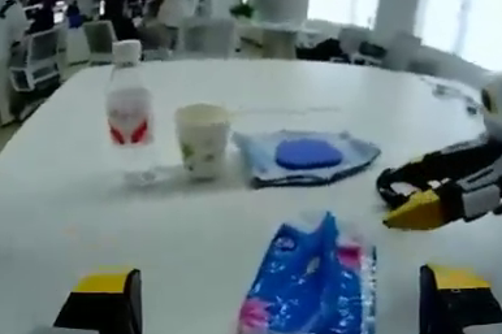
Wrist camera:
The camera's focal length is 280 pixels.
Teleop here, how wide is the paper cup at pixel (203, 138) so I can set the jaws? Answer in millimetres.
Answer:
About 59 millimetres across.
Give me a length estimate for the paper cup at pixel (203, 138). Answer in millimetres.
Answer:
Around 98 millimetres, longest side.
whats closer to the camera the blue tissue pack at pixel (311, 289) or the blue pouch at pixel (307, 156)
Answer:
The blue tissue pack, it seems.
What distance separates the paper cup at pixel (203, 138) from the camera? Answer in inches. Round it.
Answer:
Depth: 12 inches.
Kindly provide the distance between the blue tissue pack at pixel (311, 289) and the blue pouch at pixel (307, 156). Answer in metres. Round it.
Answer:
Estimated: 0.23 metres.
